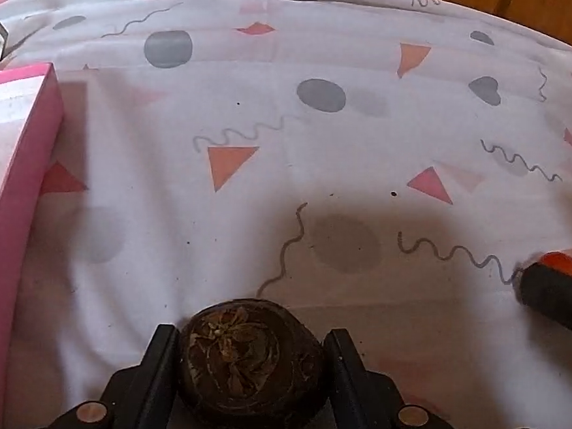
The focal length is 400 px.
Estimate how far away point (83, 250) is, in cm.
14.1
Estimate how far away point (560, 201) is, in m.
0.196
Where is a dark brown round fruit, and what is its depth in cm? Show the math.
Location: (251, 374)
Edges: (177, 375), (327, 371)
Apparent size = sqrt((327 - 177)^2 + (375 - 371)^2) = 150 px
Real size ≈ 3.9 cm
Distance = focal length * real size / apparent size = 400 * 3.9 / 150 = 10.4 cm
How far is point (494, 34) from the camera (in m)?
0.336
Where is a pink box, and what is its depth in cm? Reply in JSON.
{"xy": [19, 194], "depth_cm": 13.1}
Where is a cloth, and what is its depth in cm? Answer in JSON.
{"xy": [320, 142], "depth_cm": 20.2}
